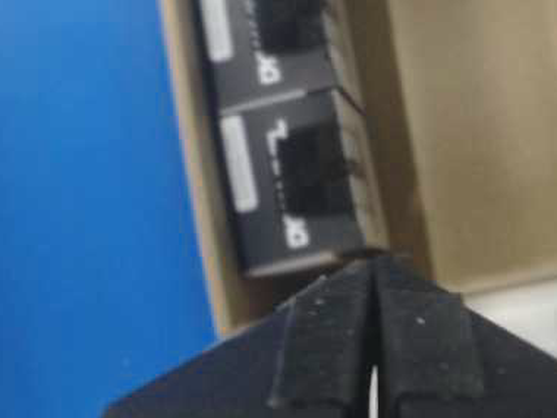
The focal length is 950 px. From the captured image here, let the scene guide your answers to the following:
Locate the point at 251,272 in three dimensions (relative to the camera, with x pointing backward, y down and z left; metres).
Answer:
(-0.346, 0.023, 0.010)

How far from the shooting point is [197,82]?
0.354m

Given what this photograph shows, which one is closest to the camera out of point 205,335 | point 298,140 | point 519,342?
point 519,342

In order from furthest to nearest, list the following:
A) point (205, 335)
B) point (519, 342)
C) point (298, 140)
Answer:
point (205, 335), point (298, 140), point (519, 342)

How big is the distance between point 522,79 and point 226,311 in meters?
0.151

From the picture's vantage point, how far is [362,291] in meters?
0.135

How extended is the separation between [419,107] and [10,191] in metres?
0.183

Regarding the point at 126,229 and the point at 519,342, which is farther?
the point at 126,229

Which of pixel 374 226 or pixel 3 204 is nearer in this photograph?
pixel 374 226

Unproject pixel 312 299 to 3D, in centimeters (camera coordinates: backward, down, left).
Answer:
(-13.0, 1.2, -0.5)

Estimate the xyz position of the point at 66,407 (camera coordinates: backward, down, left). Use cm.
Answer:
(-41.2, 8.5, 9.1)

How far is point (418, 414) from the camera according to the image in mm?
93

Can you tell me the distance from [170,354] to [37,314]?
0.210 feet

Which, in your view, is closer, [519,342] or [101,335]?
[519,342]

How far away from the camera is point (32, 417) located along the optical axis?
41.5 cm

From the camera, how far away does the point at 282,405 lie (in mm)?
93

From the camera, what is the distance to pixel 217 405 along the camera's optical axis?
93 mm

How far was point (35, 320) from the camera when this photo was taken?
420 mm

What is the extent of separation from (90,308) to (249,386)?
0.326 meters

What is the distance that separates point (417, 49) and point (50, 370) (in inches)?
8.14

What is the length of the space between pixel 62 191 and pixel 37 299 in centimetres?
4.8

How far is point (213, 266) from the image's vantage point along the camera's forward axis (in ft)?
1.072

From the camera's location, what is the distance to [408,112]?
15.15 inches
